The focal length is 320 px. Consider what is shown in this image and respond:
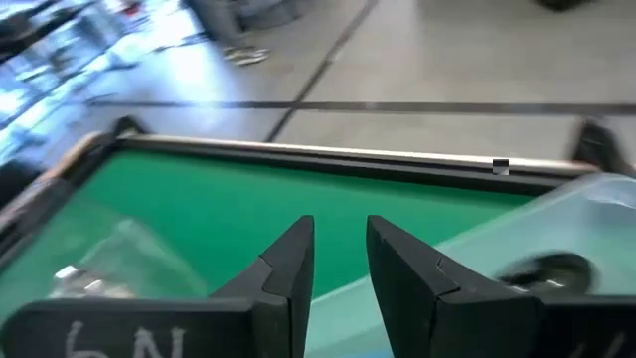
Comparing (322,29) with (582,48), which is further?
(322,29)

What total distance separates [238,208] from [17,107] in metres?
4.423

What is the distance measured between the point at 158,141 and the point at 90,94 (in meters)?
4.199

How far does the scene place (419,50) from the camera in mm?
2047

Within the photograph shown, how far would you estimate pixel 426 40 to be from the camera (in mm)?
2100

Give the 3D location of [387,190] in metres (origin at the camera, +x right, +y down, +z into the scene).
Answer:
(0.071, 0.012, 0.329)

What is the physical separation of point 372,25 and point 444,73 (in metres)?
0.944

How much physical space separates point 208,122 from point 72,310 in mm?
2518

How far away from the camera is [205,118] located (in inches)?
96.36

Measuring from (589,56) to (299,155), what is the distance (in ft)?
6.011

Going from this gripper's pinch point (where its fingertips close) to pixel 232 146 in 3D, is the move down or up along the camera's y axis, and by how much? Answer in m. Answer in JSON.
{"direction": "up", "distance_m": 0.063}

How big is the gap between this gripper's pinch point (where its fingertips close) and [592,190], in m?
0.179

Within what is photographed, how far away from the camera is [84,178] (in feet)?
1.901

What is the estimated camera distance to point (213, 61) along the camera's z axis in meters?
3.175

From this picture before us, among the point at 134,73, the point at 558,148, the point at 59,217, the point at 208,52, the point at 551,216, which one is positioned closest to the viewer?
the point at 551,216

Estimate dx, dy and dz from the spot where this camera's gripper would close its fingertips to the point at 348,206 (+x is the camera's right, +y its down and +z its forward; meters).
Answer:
(0.021, 0.010, 0.224)

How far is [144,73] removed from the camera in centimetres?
374.1

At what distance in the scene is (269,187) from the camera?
0.396 metres

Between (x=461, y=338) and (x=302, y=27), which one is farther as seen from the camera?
(x=302, y=27)

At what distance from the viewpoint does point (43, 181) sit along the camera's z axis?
1.951ft

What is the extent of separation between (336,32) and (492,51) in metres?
1.238

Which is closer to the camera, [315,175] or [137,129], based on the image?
[315,175]

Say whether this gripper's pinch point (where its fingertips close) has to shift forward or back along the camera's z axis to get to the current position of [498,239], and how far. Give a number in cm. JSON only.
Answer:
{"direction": "forward", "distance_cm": 10.0}

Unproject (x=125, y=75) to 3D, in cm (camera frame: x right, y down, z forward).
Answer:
(-238.1, -128.3, 400.0)

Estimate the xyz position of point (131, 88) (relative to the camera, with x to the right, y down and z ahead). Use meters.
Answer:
(-2.048, -0.997, 3.554)

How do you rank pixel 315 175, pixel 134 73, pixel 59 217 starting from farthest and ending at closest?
pixel 134 73
pixel 59 217
pixel 315 175

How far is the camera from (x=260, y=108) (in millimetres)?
2232
